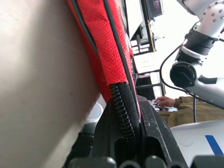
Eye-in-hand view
I'd like the distance from the camera to the spot at pixel (x=85, y=14). Give it in cm. Answer in JSON.
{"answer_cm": 6.6}
Answer this for the image: the zip near (x=122, y=108) closer to the camera than the spot at pixel (x=201, y=47)? Answer in JSON.
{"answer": true}
I need to know which of the spot at pixel (x=9, y=61) and the spot at pixel (x=205, y=45) is farther from the camera. Answer in JSON.
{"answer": "spot at pixel (x=205, y=45)"}
